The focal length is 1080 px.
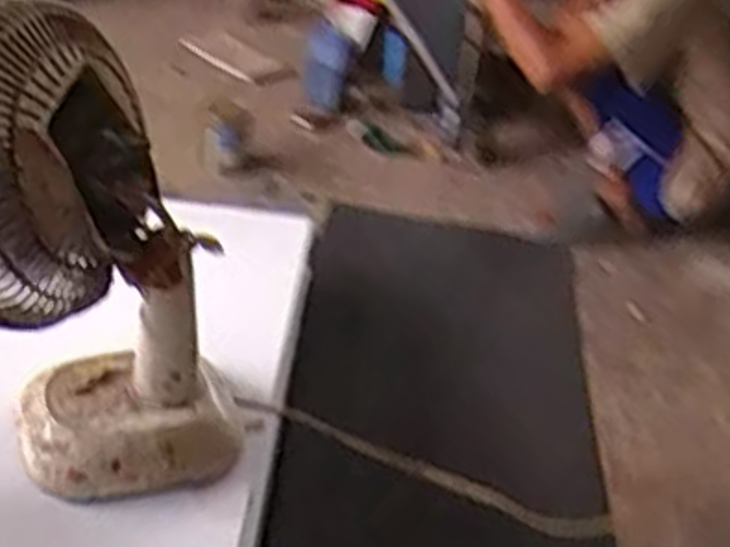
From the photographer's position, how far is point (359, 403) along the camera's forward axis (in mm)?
1068

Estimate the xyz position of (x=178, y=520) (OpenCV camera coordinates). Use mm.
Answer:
(-128, 169, 731)

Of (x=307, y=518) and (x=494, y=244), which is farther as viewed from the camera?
(x=494, y=244)

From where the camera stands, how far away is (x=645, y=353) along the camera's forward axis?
1.763 metres

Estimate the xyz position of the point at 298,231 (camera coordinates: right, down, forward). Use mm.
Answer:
(-64, -40, 1026)

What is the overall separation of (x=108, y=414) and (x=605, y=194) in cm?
137.1

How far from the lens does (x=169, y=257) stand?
0.697m

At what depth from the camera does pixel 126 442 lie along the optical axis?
0.751 m

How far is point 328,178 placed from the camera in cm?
221.4

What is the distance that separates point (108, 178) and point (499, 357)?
0.512 metres

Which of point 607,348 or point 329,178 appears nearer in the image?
point 607,348

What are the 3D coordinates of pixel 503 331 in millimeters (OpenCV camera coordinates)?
(136, 57, 1070)

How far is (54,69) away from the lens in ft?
2.074

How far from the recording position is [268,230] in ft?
3.289

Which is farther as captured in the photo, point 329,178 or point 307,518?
point 329,178

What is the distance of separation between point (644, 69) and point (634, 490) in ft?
2.287

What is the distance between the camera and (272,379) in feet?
2.871

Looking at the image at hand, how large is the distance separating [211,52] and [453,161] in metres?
0.713

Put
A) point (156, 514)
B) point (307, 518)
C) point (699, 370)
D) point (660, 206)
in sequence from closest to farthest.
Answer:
point (156, 514)
point (307, 518)
point (699, 370)
point (660, 206)

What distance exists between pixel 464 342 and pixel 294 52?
145.1 centimetres

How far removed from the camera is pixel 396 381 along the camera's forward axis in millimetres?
1070

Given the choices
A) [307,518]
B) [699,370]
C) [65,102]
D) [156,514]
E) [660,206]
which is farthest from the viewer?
[660,206]

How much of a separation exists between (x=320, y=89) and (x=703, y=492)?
117.3 cm
